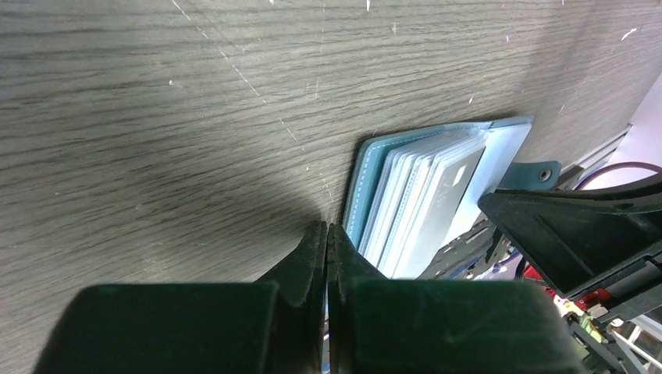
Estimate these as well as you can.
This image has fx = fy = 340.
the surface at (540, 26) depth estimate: 18.1 centimeters
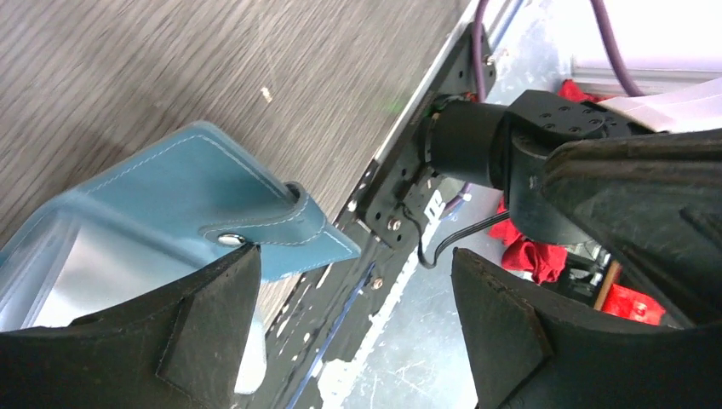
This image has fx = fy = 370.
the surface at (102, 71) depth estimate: 13.7 centimeters
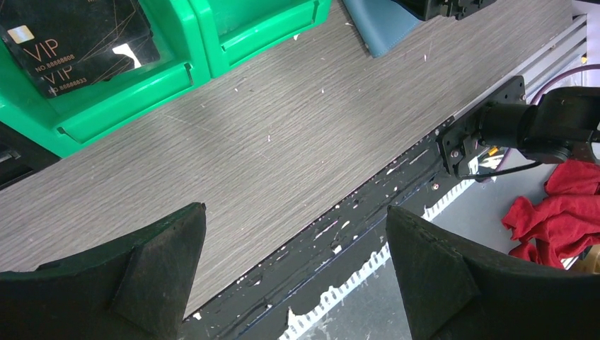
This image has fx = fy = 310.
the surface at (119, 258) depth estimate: 8.0 centimeters
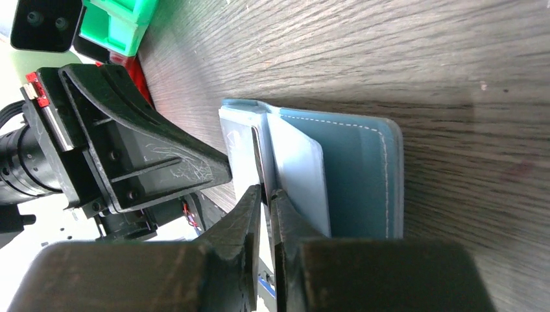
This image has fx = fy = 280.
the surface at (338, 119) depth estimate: 9.7 centimeters
